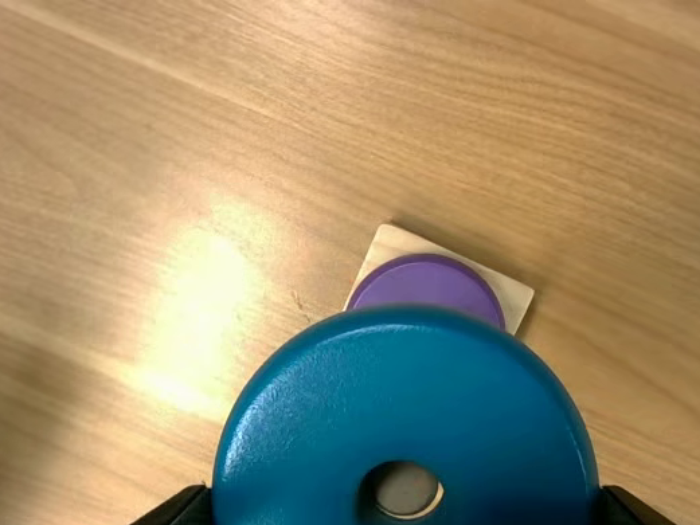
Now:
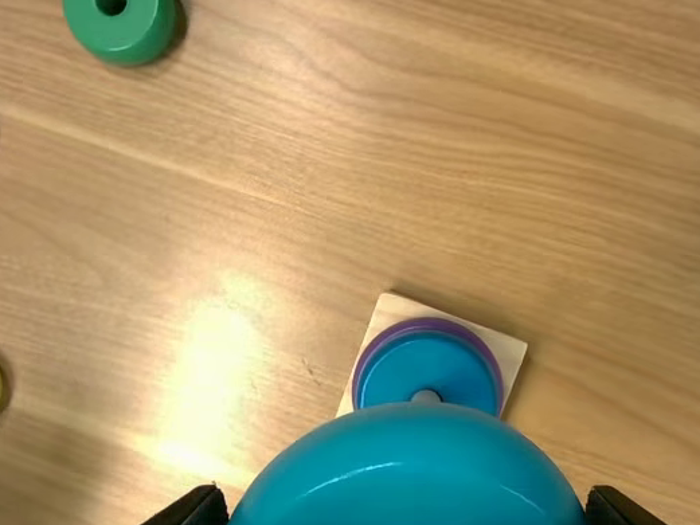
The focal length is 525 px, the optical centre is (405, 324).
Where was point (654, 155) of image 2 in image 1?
[694, 92]
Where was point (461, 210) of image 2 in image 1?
[475, 139]
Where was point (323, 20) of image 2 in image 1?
out of view
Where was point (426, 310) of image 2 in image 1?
[428, 246]
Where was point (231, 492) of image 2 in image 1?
[211, 426]
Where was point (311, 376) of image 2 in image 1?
[300, 311]
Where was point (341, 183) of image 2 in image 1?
[345, 99]
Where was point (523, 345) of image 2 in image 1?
[529, 292]
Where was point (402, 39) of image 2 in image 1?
out of view
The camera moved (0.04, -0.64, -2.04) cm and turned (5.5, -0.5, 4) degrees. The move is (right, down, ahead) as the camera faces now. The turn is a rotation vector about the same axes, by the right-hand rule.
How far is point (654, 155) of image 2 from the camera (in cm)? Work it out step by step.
Match in image 1: (694, 92)
Lens distortion: small
Without the rotation = (694, 92) rotated by (-5.5, 0.5, -4) degrees = (674, 130)
Parallax in y = 130 - 155 = -25 px
Pixels from centre = 130 - 324 = -194 px
Depth = (focal length · move down - pixels from centre · move ahead) / parallax = (525 · (-0.64) - (-194) · (-2.04)) / (-25) = (-336 - 395.76) / (-25) = -731.76 / (-25) = 29.3 cm
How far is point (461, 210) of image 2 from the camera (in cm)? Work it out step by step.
Match in image 1: (475, 139)
Lens distortion: small
Without the rotation = (475, 139) rotated by (-5.5, 0.5, -4) degrees = (467, 189)
Parallax in y = 189 - 210 = -21 px
Pixels from centre = 189 - 324 = -135 px
Depth = (focal length · move down - pixels from centre · move ahead) / parallax = (525 · (-0.64) - (-135) · (-2.04)) / (-21) = (-336 - 275.4) / (-21) = -611.4 / (-21) = 29.1 cm
